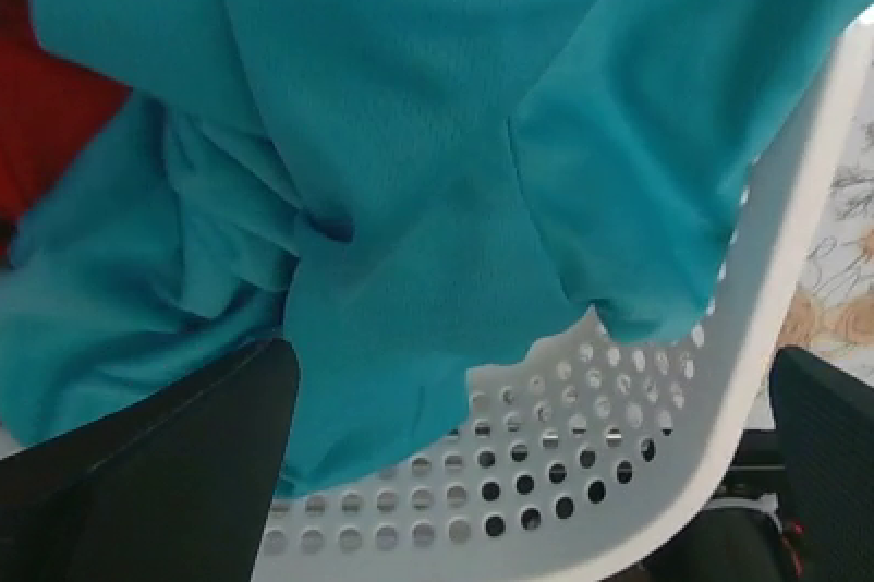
Relative to my fingertips, how far to the side is the teal cloth @ (460,5), in m? Answer in a sentence.
Taken left-right from the claw, the teal cloth @ (460,5) is located 0.009 meters to the left.
Do we move right or left to line up with the basket @ (591,443)? Tell me briefly.
The basket @ (591,443) lies to the gripper's right.
what's the forward distance to the teal cloth @ (460,5) from the fingertips along the gripper's pointing direction
I need it in m. Answer in a sentence.
Only counting the approach direction, the teal cloth @ (460,5) is forward of the fingertip plane by 0.025 meters.
